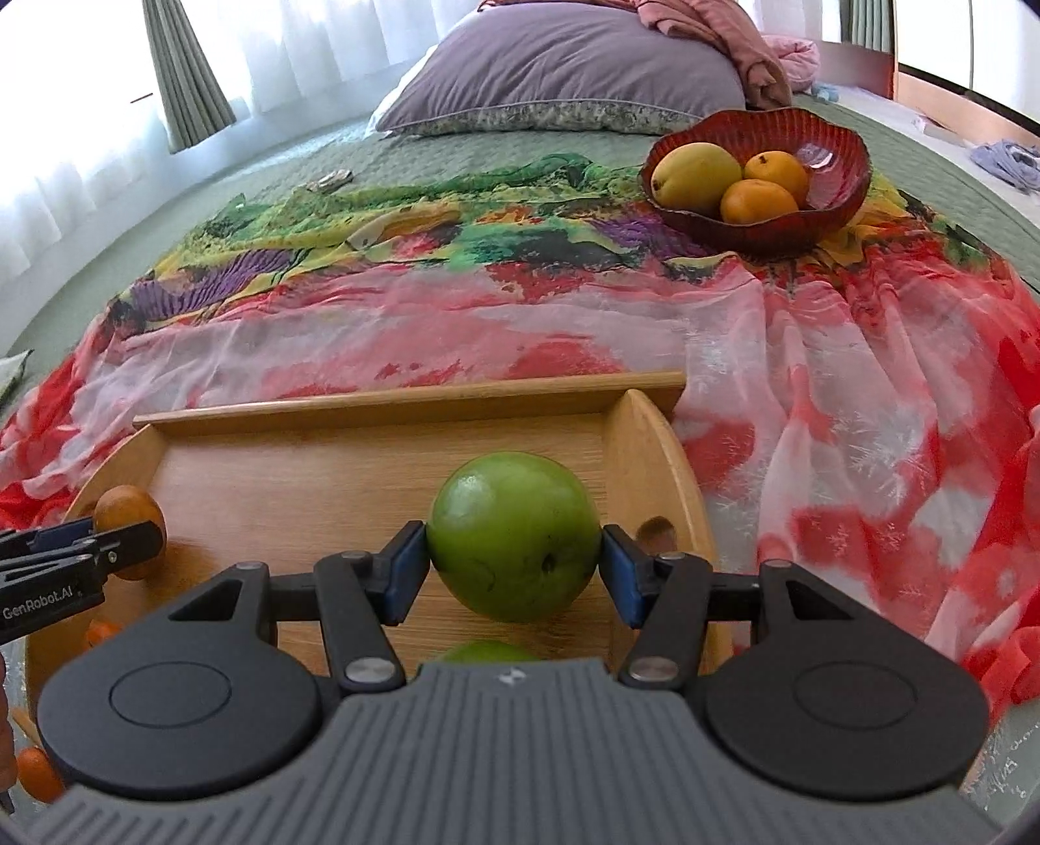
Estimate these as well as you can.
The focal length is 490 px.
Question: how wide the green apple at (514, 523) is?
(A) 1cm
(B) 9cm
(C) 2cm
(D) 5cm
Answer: (D)

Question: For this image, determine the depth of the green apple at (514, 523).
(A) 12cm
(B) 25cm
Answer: (A)

